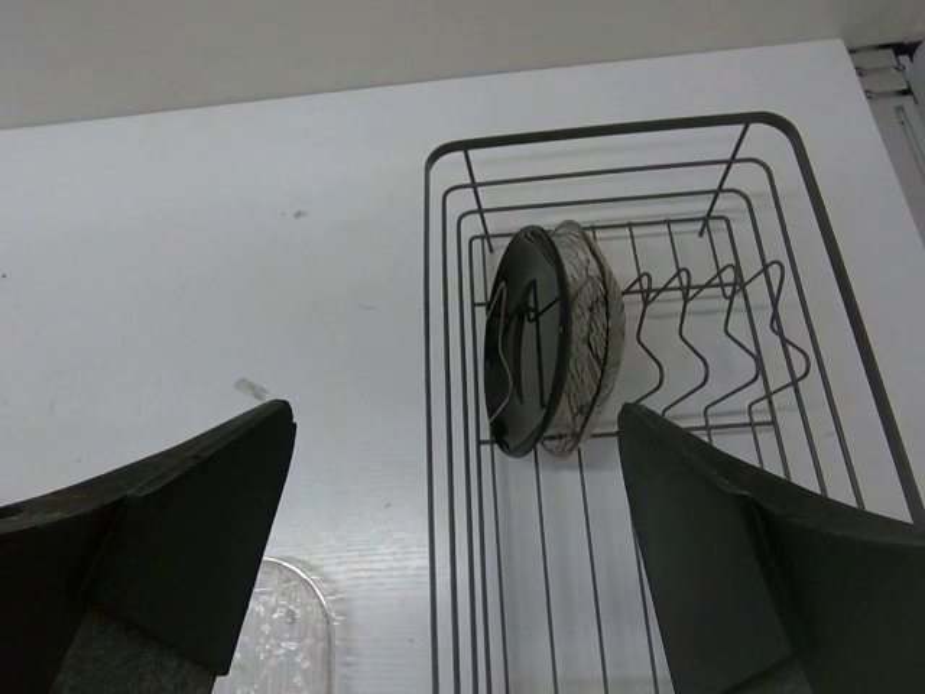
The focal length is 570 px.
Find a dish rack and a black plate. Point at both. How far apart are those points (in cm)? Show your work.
Dish rack: at (704, 213), depth ~ 47.7 cm
Black plate: at (528, 304), depth ~ 35.5 cm
Gap in the image plane ~ 18.2 cm
Depth gap = 47.7 - 35.5 = 12.2 cm
Total distance = sqrt(gap in the image plane**2 + depth gap**2) = sqrt(18.2**2 + 12.2**2) = 21.9 cm
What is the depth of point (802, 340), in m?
0.429
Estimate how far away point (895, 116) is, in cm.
50.7
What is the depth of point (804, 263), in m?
0.453
